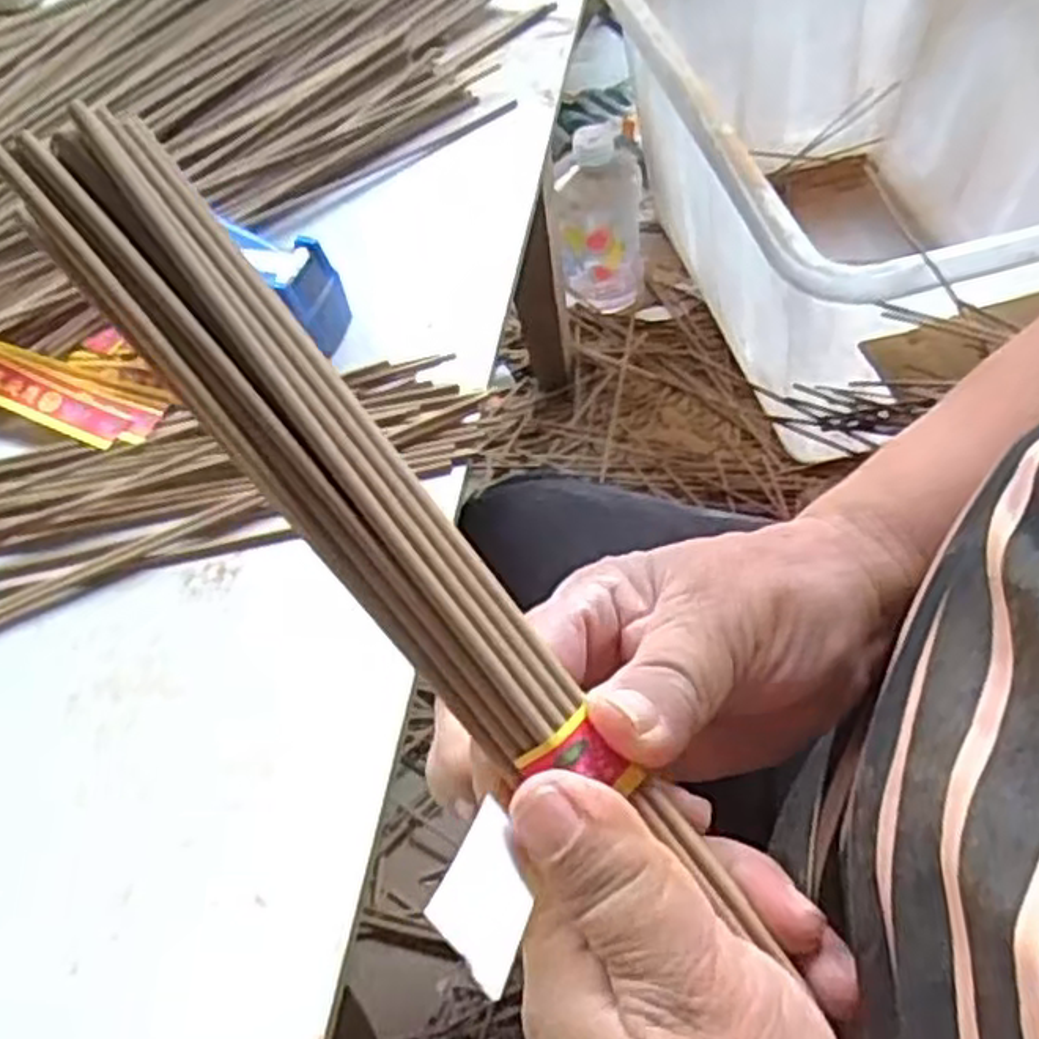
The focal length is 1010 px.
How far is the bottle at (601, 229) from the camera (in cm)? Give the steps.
Endpoints: (599, 121), (601, 313)
Actual size ≈ 20.6 cm
Size in pixels = √((601 - 599)² + (313 - 121)²) = 192 px
Depth = focal length × actual size / size in pixels = 1010 × 20.6 / 192 = 108.4 cm
